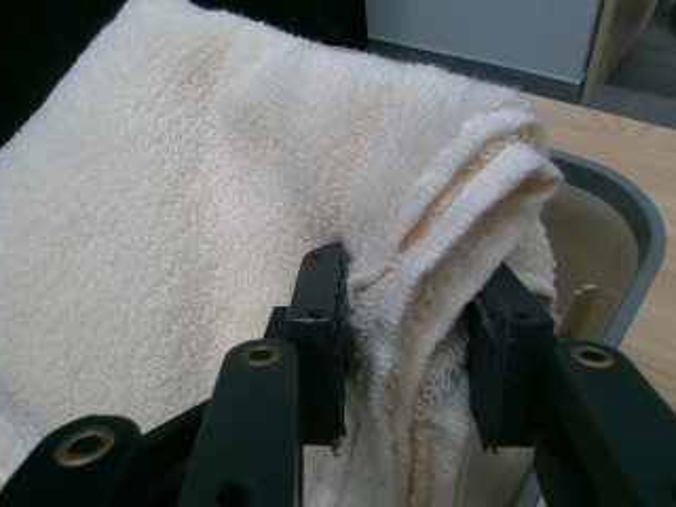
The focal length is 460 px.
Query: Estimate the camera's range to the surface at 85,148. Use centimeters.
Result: ~12.4 centimeters
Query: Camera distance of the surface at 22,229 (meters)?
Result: ~0.127 meters
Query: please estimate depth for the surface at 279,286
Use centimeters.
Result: ~9.8 centimeters
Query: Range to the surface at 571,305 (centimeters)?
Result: ~19.9 centimeters
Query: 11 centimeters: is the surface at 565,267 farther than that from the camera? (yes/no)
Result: yes
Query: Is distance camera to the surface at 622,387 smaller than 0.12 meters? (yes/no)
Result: yes
